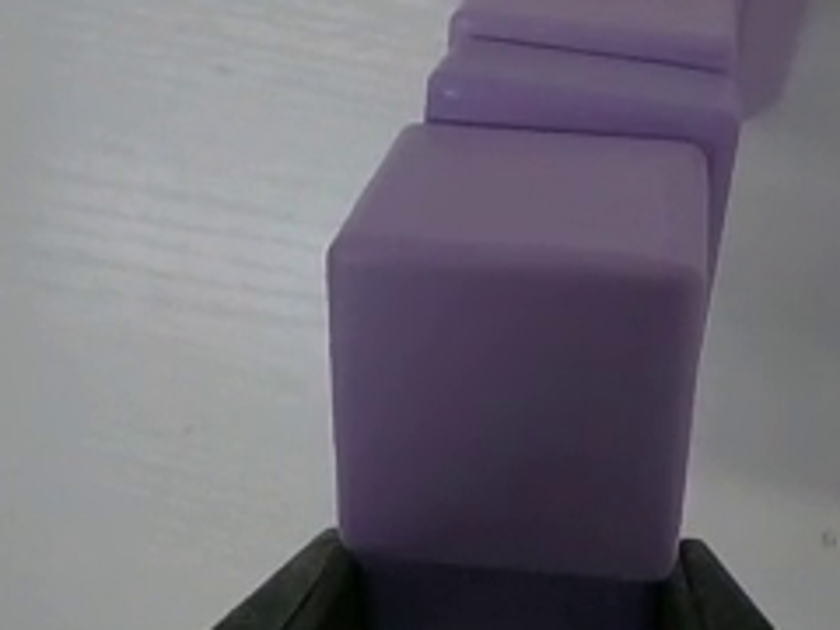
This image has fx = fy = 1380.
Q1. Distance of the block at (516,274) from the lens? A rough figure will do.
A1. Looks like 11 centimetres.

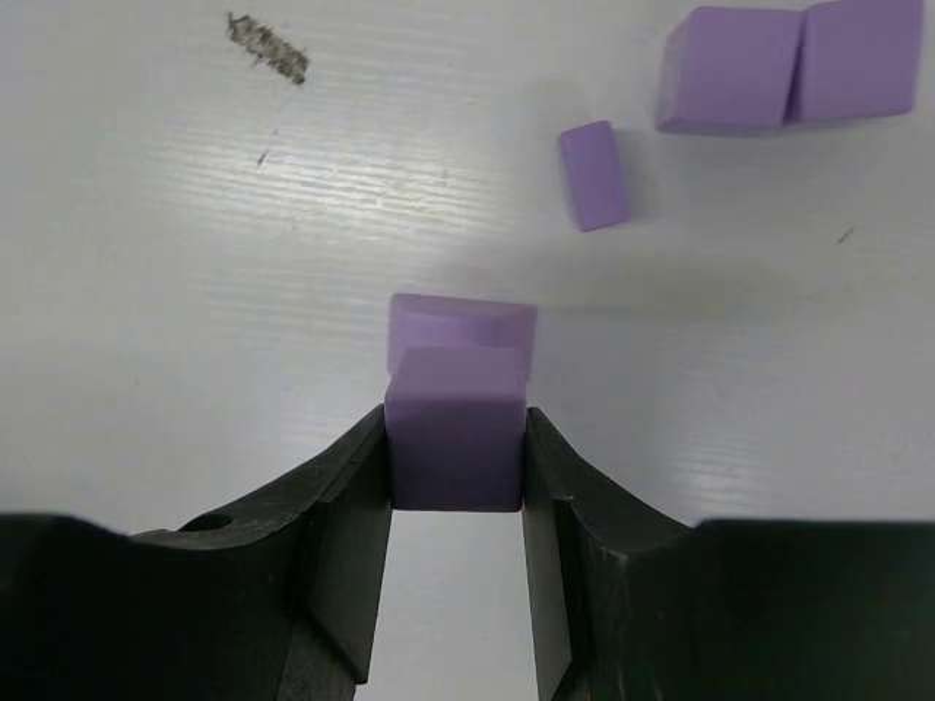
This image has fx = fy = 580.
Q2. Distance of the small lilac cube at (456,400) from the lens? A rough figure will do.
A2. Looks like 12 centimetres.

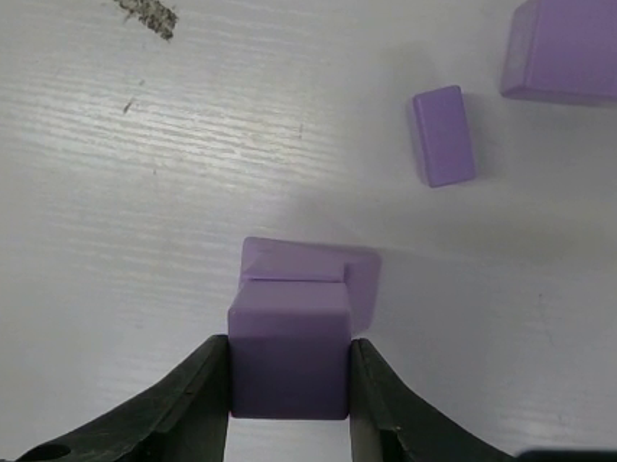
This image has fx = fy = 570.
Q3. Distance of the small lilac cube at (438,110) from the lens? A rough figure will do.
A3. Looks like 18 centimetres.

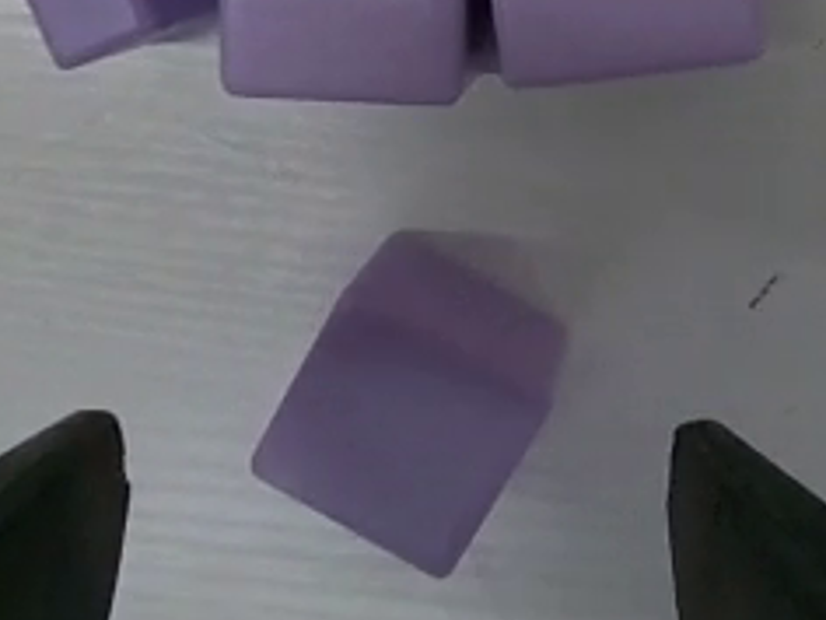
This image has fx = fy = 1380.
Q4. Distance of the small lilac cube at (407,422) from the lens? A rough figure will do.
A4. Looks like 17 centimetres.

